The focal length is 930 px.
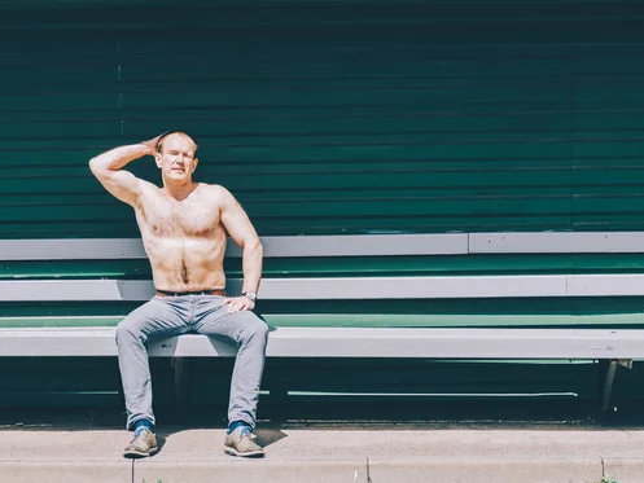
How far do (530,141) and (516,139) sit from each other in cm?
9

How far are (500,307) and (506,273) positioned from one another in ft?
0.68

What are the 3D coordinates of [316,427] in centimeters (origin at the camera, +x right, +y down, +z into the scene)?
(-3, 108, 541)

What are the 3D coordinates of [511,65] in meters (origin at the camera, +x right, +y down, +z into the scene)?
(1.15, -1.07, 5.70)

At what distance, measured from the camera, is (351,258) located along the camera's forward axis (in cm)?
570

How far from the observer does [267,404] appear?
582 centimetres

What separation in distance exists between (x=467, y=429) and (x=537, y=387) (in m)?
0.71

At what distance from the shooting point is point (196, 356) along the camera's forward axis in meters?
5.28

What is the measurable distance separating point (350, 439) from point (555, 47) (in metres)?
2.65

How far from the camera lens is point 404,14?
5.61m

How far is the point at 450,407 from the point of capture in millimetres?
5815

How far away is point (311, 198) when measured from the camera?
18.7 feet

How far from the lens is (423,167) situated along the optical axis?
5.70 meters

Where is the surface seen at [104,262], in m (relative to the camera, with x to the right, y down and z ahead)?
(-1.33, 0.13, 5.68)

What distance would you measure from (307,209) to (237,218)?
56 centimetres

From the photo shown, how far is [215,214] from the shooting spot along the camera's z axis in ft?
17.3

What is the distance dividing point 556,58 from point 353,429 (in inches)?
99.9

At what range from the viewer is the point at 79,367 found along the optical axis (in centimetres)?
577
